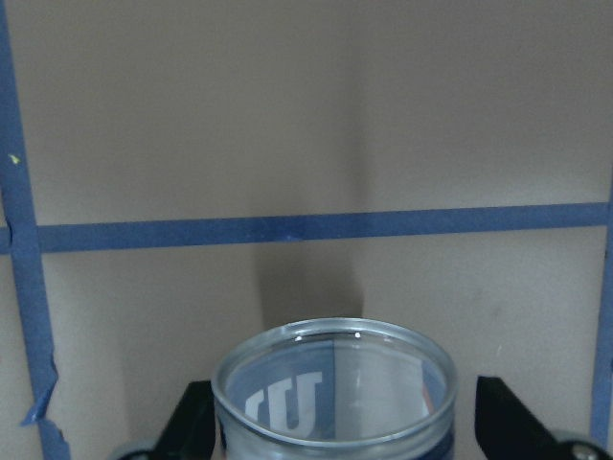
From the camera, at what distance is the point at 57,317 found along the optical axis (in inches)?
6.48

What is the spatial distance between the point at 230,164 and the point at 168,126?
0.025 m

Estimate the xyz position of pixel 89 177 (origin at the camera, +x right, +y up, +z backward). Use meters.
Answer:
(-0.079, 0.018, -0.158)

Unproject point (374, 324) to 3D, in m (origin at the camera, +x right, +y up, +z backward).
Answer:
(0.024, -0.038, -0.175)

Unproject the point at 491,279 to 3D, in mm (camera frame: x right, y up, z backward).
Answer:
(76, -22, -188)

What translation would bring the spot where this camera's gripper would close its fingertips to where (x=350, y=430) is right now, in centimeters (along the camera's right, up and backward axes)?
(0.3, -1.4, -0.1)

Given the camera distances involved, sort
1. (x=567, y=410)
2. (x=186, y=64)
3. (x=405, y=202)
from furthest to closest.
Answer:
(x=567, y=410) > (x=405, y=202) > (x=186, y=64)

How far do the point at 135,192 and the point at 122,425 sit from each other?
0.306 feet

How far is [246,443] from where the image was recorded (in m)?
0.125

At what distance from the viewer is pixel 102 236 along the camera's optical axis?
0.531 ft

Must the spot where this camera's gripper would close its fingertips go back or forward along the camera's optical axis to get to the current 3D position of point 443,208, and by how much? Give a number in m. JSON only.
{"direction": "forward", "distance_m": 0.019}

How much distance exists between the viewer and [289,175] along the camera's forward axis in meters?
0.168

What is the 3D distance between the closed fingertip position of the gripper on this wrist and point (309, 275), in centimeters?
4.5

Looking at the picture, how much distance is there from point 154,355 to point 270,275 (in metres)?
0.055

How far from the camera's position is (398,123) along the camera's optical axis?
6.71 inches

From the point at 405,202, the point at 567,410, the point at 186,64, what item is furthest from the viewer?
the point at 567,410

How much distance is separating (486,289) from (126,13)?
6.83 inches

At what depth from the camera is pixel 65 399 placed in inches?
6.71

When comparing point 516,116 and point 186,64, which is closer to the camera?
point 186,64

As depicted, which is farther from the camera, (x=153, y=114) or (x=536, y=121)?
(x=536, y=121)

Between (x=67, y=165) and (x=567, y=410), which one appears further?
(x=567, y=410)

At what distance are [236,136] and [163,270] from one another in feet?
0.188

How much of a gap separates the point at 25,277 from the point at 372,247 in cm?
13.0

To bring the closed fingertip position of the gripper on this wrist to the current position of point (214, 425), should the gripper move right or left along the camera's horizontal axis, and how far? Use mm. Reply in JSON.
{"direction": "left", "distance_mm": 43}

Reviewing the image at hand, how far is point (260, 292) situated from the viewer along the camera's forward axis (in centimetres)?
17.4

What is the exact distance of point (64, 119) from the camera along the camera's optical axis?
0.153 meters

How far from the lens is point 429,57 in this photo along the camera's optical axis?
0.168m
